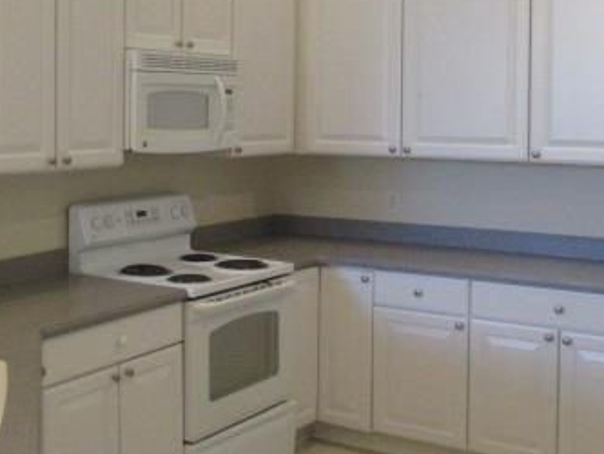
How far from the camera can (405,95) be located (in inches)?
169

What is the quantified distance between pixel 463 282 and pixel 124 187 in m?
1.47

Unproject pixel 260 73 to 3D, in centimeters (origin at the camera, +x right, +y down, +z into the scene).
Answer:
(-19, -70, 430)

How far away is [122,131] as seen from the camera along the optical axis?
3499 mm

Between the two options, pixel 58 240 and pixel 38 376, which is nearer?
pixel 38 376

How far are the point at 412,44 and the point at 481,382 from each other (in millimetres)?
1478

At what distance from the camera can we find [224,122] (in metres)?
3.95

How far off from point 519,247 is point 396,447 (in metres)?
1.05

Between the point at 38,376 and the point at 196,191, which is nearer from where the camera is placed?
the point at 38,376

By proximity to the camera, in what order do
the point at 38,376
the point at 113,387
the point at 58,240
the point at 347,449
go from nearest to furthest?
the point at 38,376 → the point at 113,387 → the point at 58,240 → the point at 347,449

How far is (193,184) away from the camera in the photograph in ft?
14.6

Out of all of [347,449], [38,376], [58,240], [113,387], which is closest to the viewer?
[38,376]

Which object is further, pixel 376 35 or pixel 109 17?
pixel 376 35

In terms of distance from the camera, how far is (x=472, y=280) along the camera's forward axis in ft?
13.0

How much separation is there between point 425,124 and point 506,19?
57 cm

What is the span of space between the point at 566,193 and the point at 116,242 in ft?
6.48

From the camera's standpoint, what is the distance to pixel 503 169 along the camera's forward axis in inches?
174

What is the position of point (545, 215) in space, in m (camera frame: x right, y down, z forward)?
(1.08, -0.06, 4.35)

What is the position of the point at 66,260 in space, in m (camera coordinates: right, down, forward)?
(-0.94, 0.13, 3.72)

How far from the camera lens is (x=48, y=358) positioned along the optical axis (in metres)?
2.84

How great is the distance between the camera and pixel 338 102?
4.45m

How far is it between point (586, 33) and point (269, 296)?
5.42ft

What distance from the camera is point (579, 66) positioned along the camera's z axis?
3.89 m
